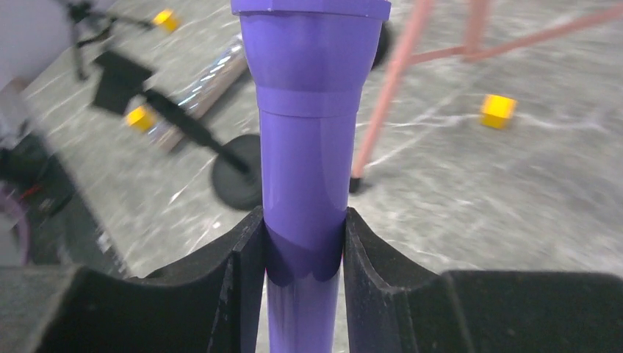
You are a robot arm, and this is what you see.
For the small yellow cube located at (498,106), the width is three centimetres.
Seen from the camera, the pink tripod leg located at (399,60) lies at a depth of twenty-seven centimetres.
From the viewpoint of this photo, the small yellow cube located at (498,106) is thirty-five centimetres away.
